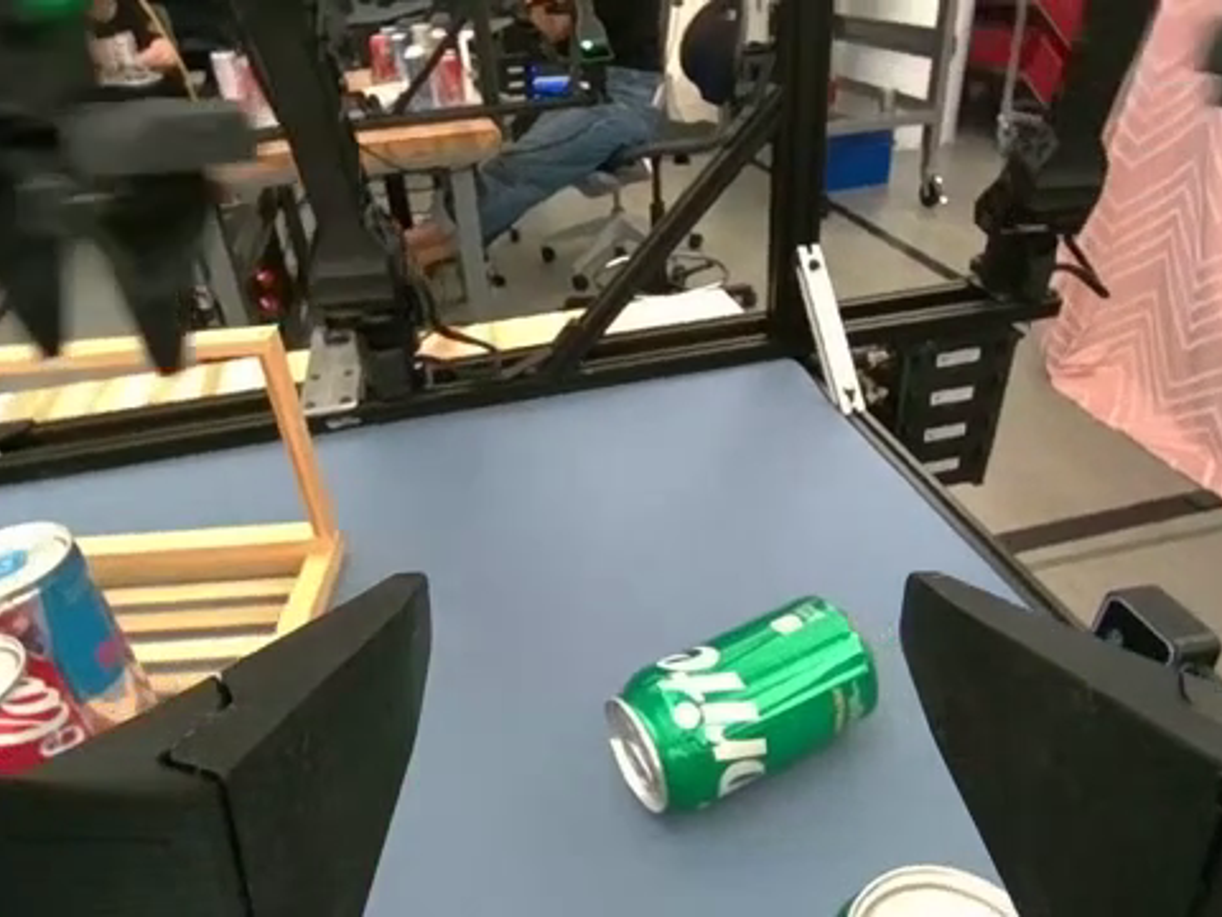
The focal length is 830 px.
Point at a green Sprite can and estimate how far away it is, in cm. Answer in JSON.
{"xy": [739, 704], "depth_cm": 36.4}
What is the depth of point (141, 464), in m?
0.67
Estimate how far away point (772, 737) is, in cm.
36.5
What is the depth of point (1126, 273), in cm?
185.8
